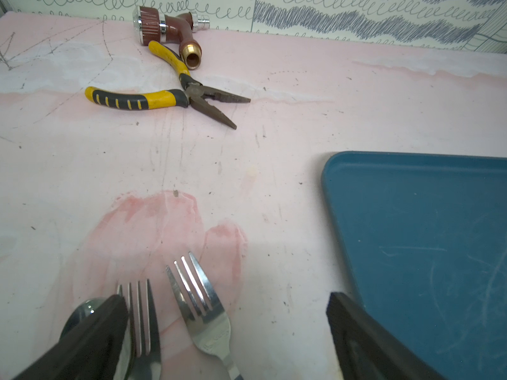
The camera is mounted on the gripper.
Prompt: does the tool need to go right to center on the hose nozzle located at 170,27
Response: No

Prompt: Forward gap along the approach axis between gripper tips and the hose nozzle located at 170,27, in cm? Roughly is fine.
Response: Approximately 26 cm

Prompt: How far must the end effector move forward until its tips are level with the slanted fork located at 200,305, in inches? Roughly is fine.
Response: Approximately 1 in

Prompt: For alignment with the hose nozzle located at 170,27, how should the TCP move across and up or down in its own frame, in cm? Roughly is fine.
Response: Left: 7 cm / up: 13 cm

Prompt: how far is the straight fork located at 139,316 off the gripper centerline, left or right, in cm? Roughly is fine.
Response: Left: 5 cm

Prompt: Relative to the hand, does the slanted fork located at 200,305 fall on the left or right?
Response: Left

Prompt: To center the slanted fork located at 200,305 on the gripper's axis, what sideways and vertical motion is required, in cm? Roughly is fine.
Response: Left: 2 cm / down: 3 cm

